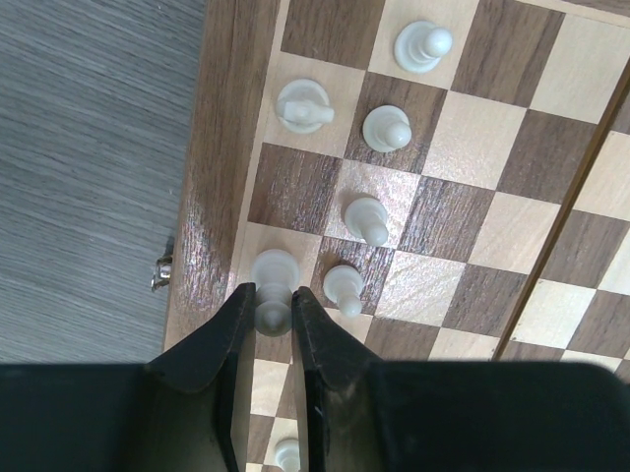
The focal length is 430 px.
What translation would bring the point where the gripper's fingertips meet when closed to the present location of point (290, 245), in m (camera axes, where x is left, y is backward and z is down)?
(-0.006, -0.018, -0.016)

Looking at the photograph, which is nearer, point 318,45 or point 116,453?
point 116,453

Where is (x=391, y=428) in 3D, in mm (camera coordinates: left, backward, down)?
(-6, -32, 14)

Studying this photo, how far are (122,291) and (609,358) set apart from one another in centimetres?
22.7

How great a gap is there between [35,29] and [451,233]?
0.18 metres

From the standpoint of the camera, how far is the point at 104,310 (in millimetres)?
195

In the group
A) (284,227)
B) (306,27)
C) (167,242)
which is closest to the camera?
(306,27)

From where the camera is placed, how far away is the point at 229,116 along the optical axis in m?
0.15

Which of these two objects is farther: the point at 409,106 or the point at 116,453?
the point at 409,106

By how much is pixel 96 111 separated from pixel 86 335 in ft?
0.35

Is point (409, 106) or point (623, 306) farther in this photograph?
point (623, 306)

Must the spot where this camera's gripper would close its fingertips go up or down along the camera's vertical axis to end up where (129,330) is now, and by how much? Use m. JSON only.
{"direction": "down", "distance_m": 0.027}

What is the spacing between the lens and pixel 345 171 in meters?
0.16

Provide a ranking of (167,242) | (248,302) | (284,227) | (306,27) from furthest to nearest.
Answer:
(167,242) → (284,227) → (306,27) → (248,302)

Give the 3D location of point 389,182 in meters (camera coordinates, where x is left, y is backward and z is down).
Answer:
(-0.027, -0.161, -0.020)

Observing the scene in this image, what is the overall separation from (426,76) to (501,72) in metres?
0.03

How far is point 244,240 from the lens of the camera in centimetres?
16.4

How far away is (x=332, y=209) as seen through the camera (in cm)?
16.3

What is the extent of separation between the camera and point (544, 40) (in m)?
0.15

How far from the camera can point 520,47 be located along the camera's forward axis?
0.15 m

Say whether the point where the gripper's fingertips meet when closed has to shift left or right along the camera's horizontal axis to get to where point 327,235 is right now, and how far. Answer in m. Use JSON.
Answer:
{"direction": "right", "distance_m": 0.020}

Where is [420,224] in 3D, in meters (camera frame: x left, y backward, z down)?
(-0.040, -0.169, -0.004)

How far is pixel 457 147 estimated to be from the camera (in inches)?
6.27

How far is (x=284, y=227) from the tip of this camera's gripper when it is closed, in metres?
0.03

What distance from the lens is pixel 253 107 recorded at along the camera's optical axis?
14.7 centimetres

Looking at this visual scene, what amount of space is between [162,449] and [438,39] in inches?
4.86

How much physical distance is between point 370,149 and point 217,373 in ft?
0.36
